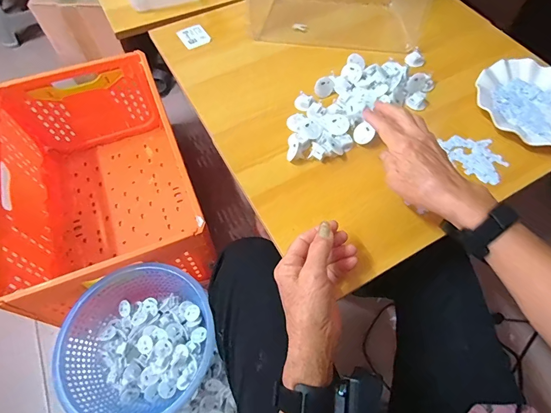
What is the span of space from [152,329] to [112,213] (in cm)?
47.6

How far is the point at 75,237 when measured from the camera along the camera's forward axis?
95.3 centimetres

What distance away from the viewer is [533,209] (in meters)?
0.986

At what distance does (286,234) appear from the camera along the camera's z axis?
438mm

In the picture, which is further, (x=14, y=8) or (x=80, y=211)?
(x=14, y=8)

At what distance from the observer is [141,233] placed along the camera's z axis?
3.202ft

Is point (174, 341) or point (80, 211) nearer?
point (174, 341)

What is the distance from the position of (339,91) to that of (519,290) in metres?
0.371

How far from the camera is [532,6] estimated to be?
110.5cm

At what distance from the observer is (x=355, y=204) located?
0.453m

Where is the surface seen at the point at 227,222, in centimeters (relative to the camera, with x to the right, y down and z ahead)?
(-14.5, 4.9, 100.9)

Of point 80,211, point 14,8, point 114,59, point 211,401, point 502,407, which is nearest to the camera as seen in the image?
point 502,407

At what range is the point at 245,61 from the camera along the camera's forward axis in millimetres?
615

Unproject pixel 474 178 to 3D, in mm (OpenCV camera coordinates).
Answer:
(285, -41, 481)

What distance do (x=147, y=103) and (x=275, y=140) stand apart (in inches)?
29.21

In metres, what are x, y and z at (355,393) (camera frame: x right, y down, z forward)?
(0.075, 0.176, 0.315)

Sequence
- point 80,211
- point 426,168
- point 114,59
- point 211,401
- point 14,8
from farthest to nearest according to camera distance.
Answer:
point 14,8
point 80,211
point 114,59
point 211,401
point 426,168

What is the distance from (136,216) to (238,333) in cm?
69.3

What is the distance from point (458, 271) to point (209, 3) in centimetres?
72.4

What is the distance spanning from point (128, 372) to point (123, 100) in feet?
2.575

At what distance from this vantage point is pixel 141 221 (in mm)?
997

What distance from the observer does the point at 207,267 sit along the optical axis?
80.4cm
